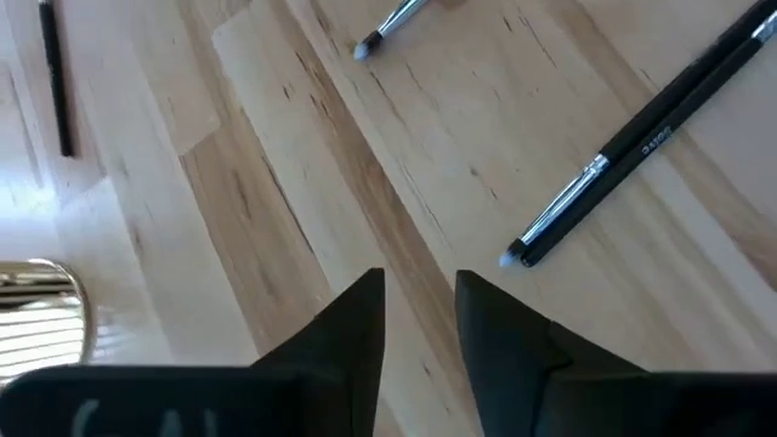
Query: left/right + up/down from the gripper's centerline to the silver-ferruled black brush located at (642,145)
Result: Right: 0.076 m, up: 0.034 m.
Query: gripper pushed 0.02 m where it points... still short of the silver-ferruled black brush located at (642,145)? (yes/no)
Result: Yes.
